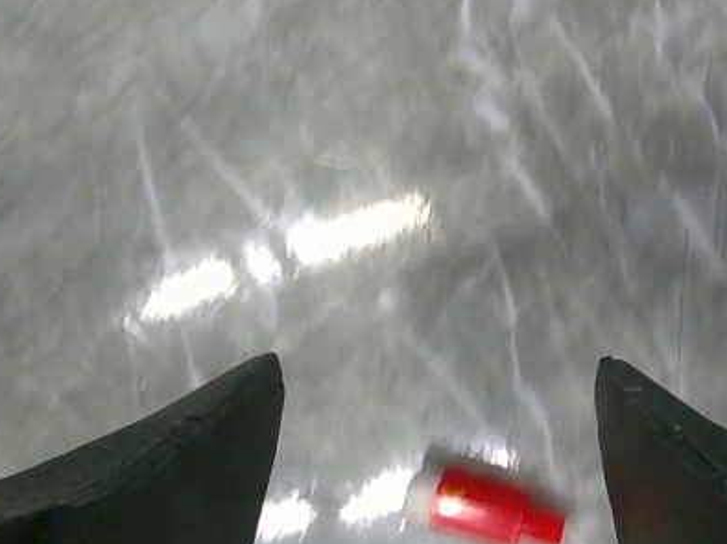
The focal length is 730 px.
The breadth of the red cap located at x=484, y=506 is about 0.7 inches.
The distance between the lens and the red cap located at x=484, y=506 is 7.3 inches.
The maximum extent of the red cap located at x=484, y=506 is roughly 1.6 inches.
